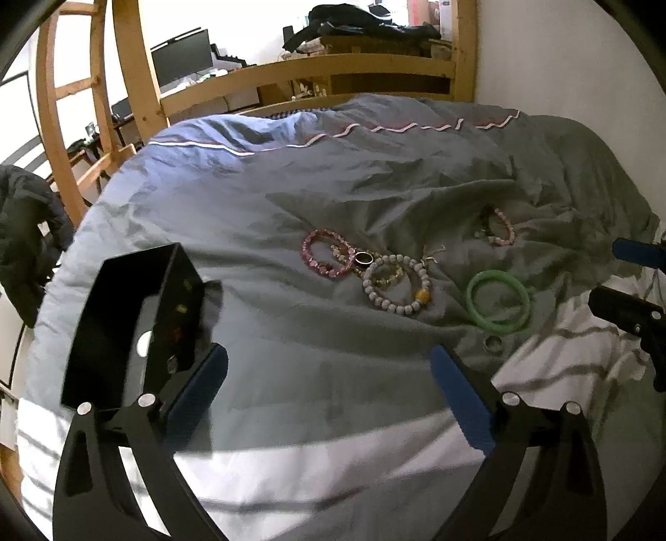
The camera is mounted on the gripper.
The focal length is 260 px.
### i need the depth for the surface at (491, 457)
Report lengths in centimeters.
4.3 centimeters.

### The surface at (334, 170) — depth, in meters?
0.359 meters.

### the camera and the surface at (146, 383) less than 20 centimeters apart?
Yes.

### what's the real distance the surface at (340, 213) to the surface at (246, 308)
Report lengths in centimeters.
15.2 centimeters.

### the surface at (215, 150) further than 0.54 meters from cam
No.

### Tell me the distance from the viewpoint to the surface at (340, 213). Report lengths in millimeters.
296 millimeters.

